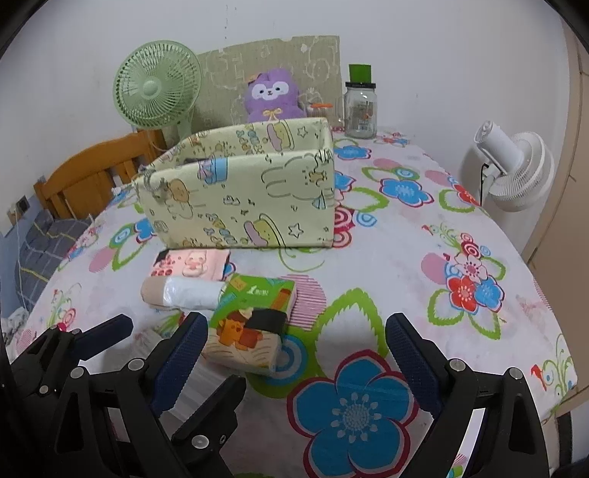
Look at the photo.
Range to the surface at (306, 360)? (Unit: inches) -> The surface at (306, 360) sits 5.8 inches from the camera.
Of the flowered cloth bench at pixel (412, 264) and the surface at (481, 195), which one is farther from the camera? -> For the surface at (481, 195) versus the flowered cloth bench at pixel (412, 264), the deeper object is the surface at (481, 195).
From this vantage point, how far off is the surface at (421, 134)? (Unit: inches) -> The distance between the camera and the surface at (421, 134) comes out to 23.9 inches.
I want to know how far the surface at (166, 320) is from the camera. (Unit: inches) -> The distance between the lens and the surface at (166, 320) is 7.1 inches.
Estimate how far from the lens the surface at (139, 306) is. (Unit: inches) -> Measured from the camera, the surface at (139, 306) is 7.6 inches away.
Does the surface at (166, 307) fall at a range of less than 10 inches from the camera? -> Yes
